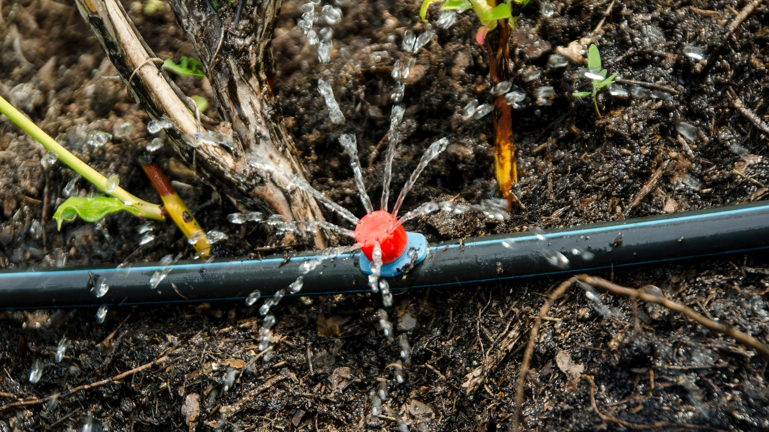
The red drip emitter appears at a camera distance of 23.5 centimetres.
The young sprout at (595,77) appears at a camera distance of 26.3 centimetres.
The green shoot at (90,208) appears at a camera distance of 26.2 centimetres.
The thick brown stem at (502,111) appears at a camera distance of 26.2 centimetres.
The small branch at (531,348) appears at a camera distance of 20.8 centimetres.
